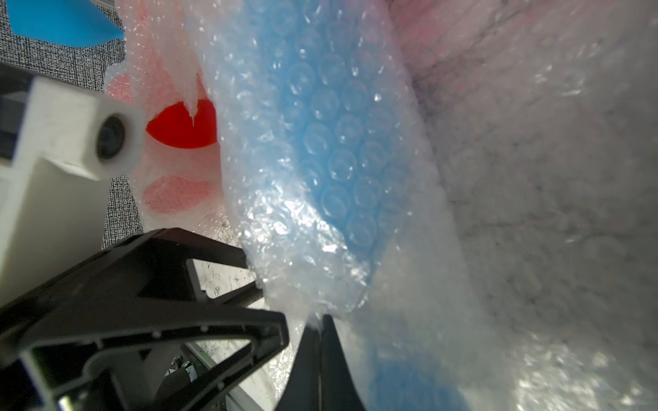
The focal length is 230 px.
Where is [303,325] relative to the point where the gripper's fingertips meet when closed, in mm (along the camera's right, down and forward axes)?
(-8, -1, 1)

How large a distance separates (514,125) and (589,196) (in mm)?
36

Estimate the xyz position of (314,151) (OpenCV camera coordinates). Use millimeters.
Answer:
(-2, -13, 70)

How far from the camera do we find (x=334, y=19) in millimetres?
69

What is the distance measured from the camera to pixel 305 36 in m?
0.07

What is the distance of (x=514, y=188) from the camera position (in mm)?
101

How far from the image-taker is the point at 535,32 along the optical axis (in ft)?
0.30

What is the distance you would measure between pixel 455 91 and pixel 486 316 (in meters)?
0.10

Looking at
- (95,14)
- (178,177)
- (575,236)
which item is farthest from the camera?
(95,14)

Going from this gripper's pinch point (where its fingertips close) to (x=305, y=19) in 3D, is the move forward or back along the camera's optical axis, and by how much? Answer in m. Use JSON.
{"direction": "back", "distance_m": 0.028}

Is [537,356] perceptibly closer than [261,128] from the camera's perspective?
No

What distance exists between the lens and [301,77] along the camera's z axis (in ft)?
0.22

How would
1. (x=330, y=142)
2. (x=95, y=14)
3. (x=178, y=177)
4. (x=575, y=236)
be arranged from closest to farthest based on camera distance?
(x=330, y=142) → (x=575, y=236) → (x=178, y=177) → (x=95, y=14)

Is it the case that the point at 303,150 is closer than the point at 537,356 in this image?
Yes

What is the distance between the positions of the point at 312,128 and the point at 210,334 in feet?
0.30

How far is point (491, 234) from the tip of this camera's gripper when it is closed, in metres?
0.09

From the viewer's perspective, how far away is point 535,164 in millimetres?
96

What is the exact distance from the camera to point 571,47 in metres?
0.09

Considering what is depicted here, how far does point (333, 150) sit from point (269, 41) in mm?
35

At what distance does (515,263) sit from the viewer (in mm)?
103

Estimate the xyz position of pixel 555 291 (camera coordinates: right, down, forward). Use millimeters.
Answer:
(98, 36, 95)

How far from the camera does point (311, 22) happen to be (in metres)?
0.07

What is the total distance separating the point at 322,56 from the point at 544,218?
0.353 ft

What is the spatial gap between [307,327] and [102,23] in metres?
0.52

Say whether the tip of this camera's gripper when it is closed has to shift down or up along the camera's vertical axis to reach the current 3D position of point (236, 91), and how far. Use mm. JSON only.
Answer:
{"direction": "up", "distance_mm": 83}

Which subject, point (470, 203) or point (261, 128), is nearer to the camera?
point (261, 128)

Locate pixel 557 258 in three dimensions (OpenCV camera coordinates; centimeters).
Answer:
(9.7, 2.3, 9.4)
